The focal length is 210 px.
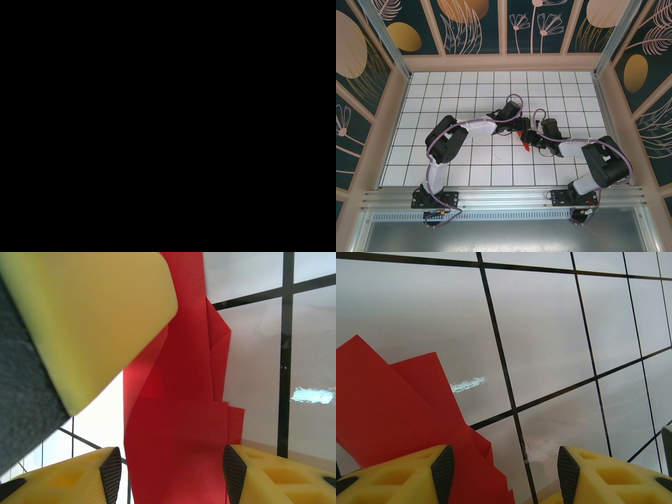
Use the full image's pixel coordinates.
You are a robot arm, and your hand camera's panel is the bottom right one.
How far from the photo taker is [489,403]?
13.3 centimetres

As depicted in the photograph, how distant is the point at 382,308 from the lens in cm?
10.3

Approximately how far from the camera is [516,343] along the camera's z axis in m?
0.15

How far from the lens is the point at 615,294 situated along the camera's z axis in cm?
22.6

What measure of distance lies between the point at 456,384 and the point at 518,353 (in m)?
0.05

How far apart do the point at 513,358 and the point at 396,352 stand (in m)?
0.07

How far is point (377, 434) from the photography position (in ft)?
0.31

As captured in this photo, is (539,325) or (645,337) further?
(645,337)

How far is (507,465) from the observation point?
138mm

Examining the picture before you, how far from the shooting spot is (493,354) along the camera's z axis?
137 mm

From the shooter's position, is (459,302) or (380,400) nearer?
(380,400)

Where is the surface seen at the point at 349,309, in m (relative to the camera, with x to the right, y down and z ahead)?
(-0.072, -0.033, 0.096)

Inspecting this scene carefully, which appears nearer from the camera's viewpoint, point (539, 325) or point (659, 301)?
point (539, 325)

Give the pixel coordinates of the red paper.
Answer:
[399,414]

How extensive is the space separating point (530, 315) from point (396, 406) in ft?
0.36

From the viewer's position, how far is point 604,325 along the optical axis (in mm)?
211

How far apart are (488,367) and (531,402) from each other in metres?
0.04

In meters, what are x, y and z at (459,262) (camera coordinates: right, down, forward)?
(-0.027, -0.072, 0.127)
